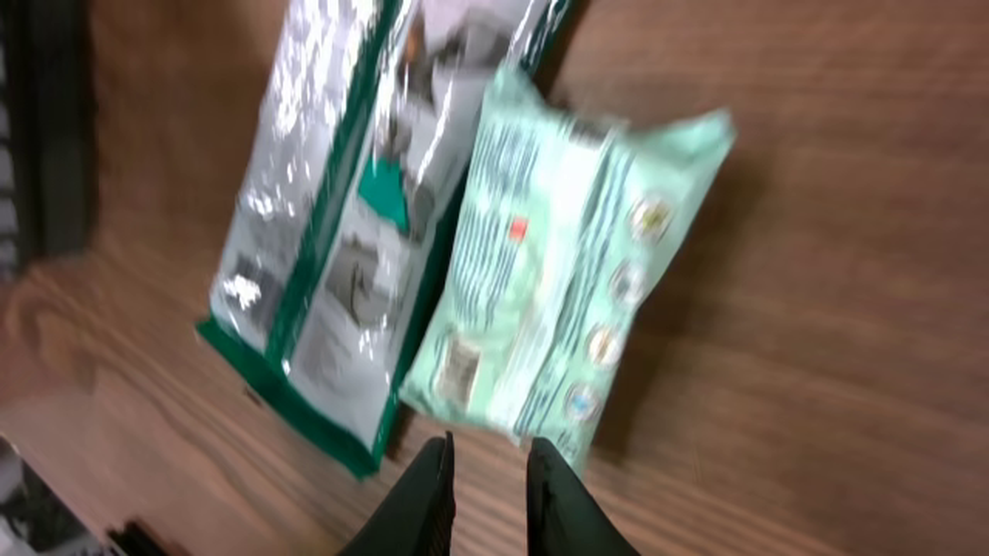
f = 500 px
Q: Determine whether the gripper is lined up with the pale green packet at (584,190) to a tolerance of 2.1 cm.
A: No.
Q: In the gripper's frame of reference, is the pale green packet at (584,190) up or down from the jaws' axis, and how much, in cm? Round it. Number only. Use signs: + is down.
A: -3
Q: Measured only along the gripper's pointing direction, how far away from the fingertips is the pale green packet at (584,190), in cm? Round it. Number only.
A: 7
